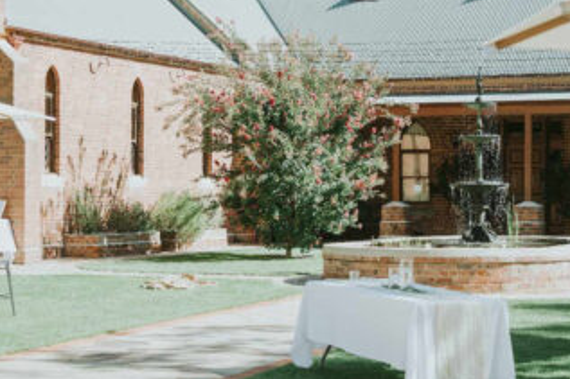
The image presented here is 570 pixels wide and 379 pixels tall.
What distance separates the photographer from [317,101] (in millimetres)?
19834

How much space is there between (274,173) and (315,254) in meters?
2.82

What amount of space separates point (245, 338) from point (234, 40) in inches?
439

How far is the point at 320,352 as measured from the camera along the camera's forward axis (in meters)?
9.78

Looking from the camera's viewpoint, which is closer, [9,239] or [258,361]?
[258,361]

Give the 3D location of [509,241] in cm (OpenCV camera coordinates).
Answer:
(332, 77, 1641)

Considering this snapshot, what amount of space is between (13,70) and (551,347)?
40.7ft

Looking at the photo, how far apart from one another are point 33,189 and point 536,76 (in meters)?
11.5

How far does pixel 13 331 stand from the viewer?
440 inches

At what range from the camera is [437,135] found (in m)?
27.0

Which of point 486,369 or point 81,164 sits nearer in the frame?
point 486,369

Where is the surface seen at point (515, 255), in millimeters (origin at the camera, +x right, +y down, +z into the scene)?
(2933, 851, 14158)

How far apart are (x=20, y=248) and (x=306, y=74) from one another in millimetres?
5811

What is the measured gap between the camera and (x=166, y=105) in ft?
70.8

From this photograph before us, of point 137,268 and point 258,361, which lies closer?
point 258,361

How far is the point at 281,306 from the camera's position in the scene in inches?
527

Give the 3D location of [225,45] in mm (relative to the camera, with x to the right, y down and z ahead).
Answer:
(-1338, -3257, 25459)

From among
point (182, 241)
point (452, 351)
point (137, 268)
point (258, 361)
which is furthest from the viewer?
point (182, 241)

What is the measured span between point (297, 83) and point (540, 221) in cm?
680

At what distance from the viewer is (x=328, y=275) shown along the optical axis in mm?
15232

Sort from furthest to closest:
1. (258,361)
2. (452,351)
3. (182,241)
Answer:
(182,241) → (258,361) → (452,351)

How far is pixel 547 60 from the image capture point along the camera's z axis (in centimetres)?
2538

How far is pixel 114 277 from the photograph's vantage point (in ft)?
55.4
